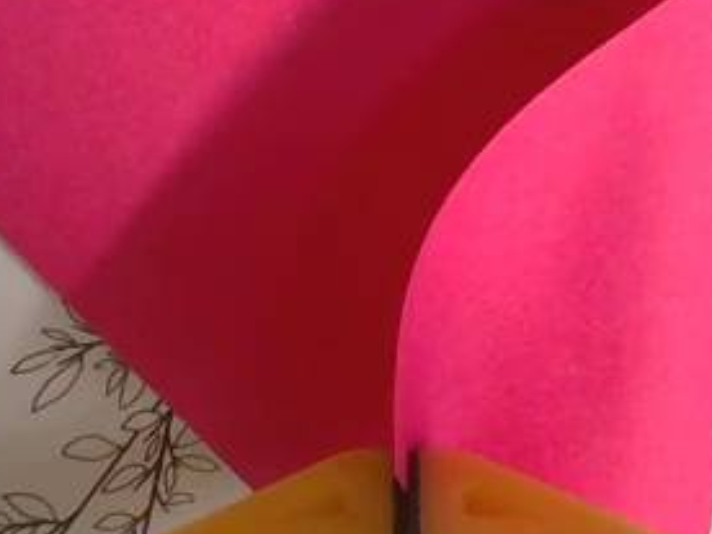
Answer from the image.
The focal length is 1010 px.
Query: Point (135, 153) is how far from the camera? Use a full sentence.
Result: Seen from the camera, point (135, 153) lies at a depth of 9.9 cm.
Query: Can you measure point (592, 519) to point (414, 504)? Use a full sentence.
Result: A straight line from point (592, 519) to point (414, 504) would be 1.4 cm long.
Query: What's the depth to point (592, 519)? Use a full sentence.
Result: Seen from the camera, point (592, 519) lies at a depth of 7.9 cm.
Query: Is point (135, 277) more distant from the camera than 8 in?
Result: no
